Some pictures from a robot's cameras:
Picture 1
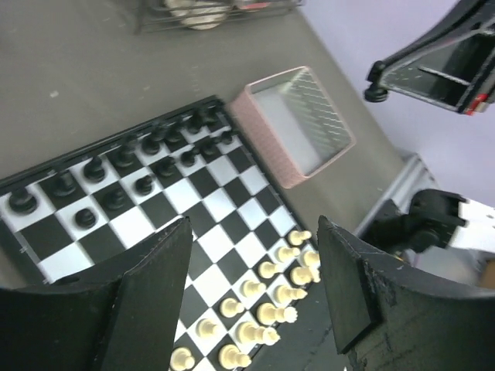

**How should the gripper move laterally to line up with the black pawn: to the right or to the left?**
left

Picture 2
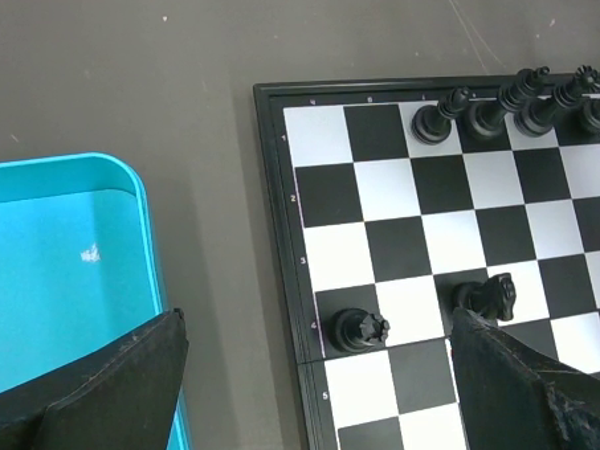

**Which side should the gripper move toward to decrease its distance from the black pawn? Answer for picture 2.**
right

